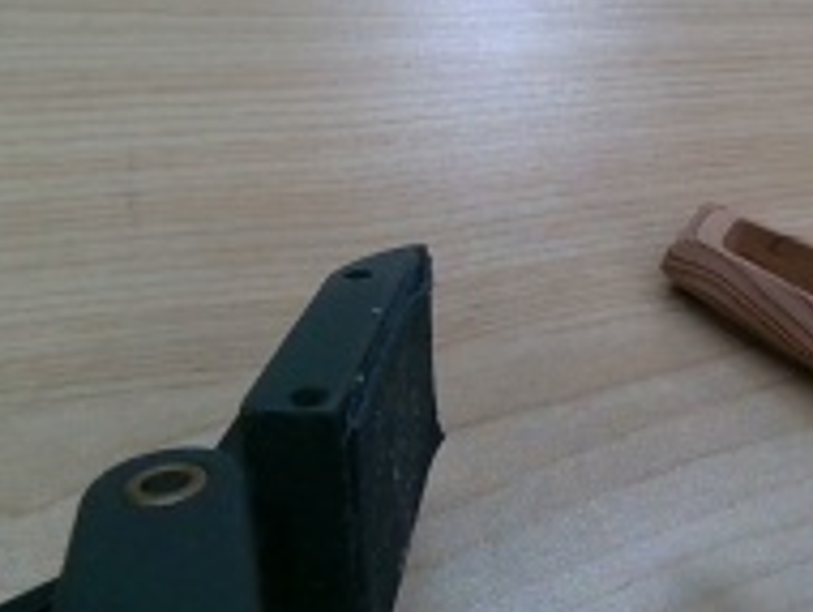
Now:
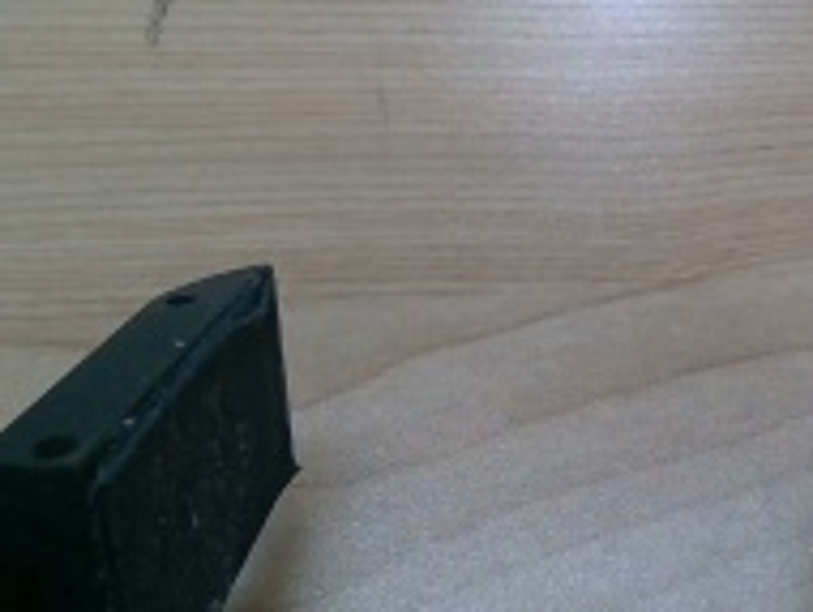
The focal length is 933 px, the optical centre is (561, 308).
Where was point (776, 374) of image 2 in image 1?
[505, 434]
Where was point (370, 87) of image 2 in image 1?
[120, 191]
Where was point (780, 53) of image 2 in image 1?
[523, 129]
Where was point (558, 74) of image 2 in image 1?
[307, 165]
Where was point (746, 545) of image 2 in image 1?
[470, 599]
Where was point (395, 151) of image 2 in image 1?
[143, 252]
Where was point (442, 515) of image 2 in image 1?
hidden
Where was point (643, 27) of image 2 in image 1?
[393, 114]
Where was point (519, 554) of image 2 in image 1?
out of view
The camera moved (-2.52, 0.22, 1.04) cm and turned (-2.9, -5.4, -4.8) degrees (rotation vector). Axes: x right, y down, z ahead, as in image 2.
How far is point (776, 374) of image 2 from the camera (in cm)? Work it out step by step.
Same point in image 1: (505, 434)
Lens distortion: small
With the camera's turn undone = (505, 434) rotated by (2.9, 5.4, 4.8) degrees = (585, 385)
Parallax in x = 585 - 776 = -191 px
Pixels from centre = 585 - 561 = 24 px
Depth = (focal length × move right - pixels from centre × move ahead) / parallax = (933 × (-2.52) - 24 × 1.04) / (-191) = (-2351.16 - 24.96) / (-191) = -2376.12 / (-191) = 12.4 cm
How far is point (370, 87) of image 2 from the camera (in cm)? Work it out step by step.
Same point in image 1: (120, 191)
Lens distortion: small
With the camera's turn undone = (120, 191) rotated by (2.9, 5.4, 4.8) degrees = (233, 116)
Parallax in x = 233 - 370 = -137 px
Pixels from centre = 233 - 561 = -328 px
Depth = (focal length × move right - pixels from centre × move ahead) / parallax = (933 × (-2.52) - (-328) × 1.04) / (-137) = (-2351.16 - (-341.12)) / (-137) = -2010.04 / (-137) = 14.7 cm
